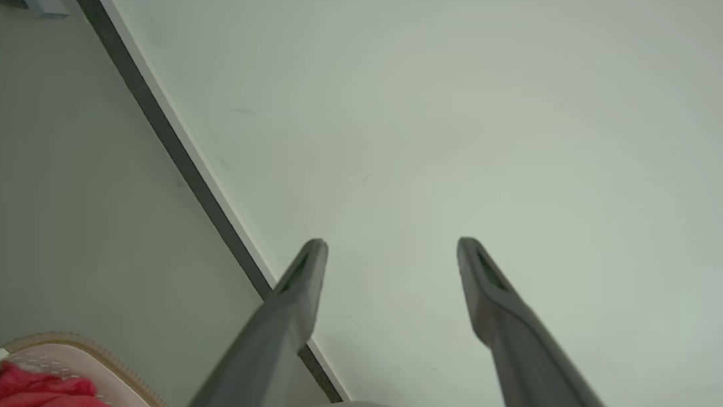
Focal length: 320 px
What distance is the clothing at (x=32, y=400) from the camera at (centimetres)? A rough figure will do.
29
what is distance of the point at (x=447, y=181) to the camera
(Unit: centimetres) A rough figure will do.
64
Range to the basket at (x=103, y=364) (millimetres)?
335
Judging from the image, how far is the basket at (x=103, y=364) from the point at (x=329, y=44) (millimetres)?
550
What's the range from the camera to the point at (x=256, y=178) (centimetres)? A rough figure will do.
70
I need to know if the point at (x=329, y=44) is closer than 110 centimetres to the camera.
Yes.
